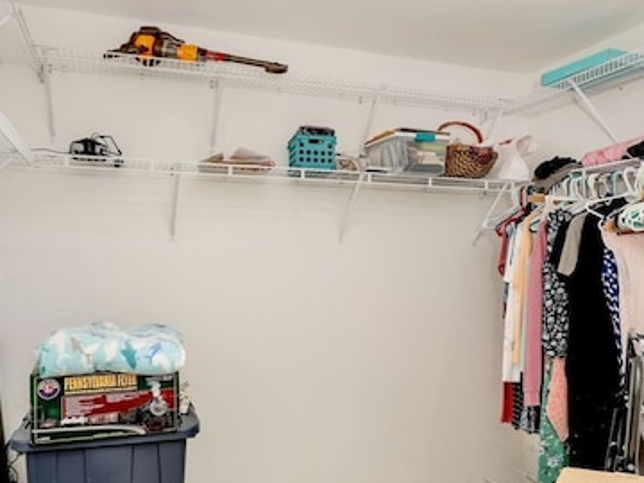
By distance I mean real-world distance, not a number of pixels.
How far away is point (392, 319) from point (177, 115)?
1440 mm

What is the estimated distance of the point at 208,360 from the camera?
2.71 meters

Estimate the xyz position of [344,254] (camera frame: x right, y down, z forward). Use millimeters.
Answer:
(112, 70, 2928)

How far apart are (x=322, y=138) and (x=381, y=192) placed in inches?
21.4

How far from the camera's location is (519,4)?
8.02 feet

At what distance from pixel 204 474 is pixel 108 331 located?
1.05m

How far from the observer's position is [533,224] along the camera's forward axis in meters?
2.52

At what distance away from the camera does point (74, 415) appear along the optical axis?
1.85 metres

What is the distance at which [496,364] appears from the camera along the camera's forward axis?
3.19 meters

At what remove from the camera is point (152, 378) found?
76.3 inches

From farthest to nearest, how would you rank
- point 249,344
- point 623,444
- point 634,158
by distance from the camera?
1. point 249,344
2. point 634,158
3. point 623,444

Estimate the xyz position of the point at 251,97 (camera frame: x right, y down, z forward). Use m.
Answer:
(-0.33, -0.67, 2.79)

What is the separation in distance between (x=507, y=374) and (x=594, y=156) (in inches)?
40.3

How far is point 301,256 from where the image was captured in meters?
2.86

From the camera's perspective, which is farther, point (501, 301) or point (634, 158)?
point (501, 301)

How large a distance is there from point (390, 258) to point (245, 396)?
1.00 metres

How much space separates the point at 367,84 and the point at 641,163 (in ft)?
4.28

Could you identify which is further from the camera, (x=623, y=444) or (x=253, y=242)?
(x=253, y=242)

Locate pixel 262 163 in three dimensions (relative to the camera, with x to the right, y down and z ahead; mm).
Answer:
(-251, -324, 2491)

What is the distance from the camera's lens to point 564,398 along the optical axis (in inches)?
88.0

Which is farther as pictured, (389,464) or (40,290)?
(389,464)

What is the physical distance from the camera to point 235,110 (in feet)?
9.07

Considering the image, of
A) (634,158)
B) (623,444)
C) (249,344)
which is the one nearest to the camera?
(623,444)
